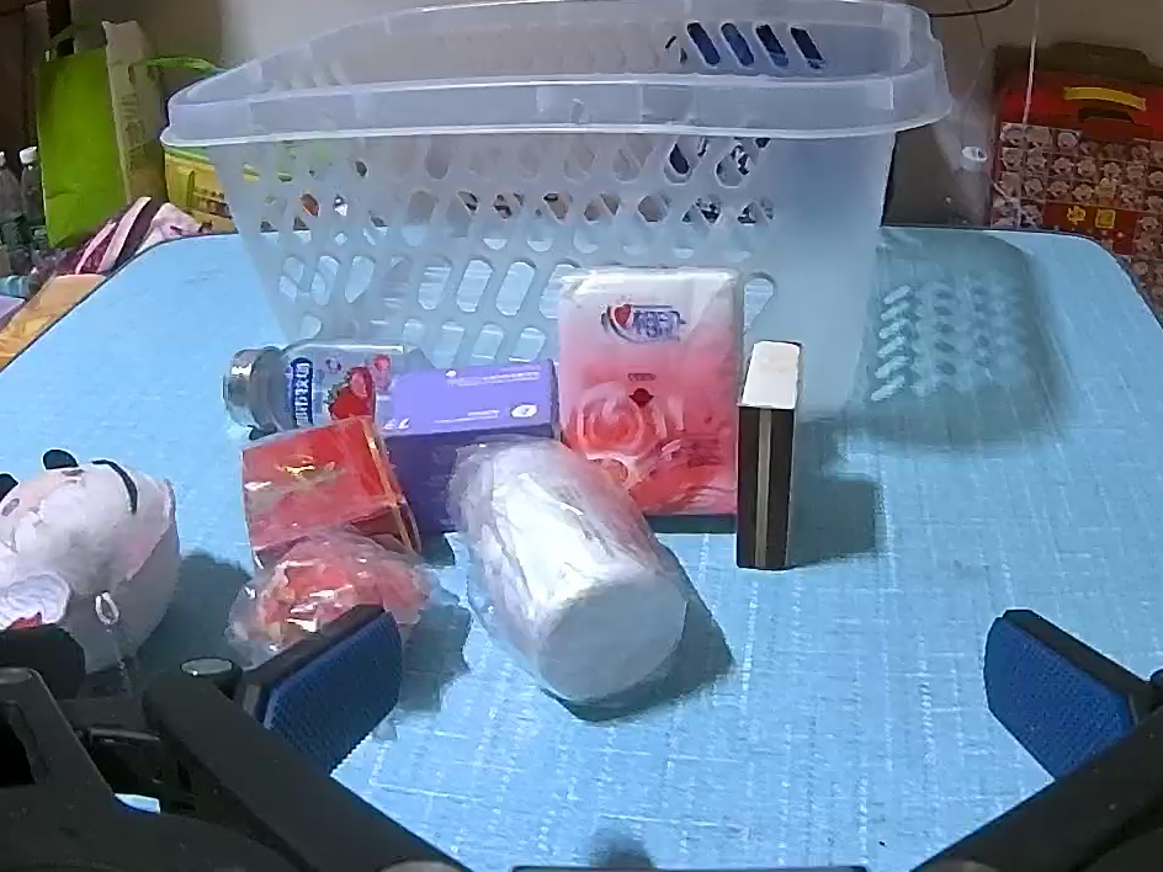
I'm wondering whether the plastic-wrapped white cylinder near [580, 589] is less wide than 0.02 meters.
No.
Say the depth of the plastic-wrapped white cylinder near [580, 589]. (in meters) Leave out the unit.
0.205
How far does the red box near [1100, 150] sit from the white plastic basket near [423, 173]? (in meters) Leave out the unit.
0.918
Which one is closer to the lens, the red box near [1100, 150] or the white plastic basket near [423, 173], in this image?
white plastic basket
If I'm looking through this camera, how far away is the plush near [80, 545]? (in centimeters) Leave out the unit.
20.2
